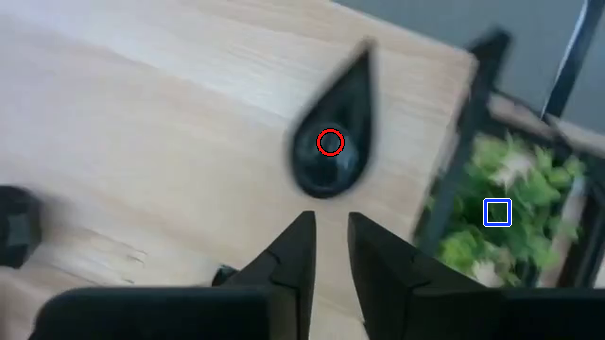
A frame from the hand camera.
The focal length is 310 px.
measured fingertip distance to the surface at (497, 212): 166 mm
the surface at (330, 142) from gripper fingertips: 79 mm
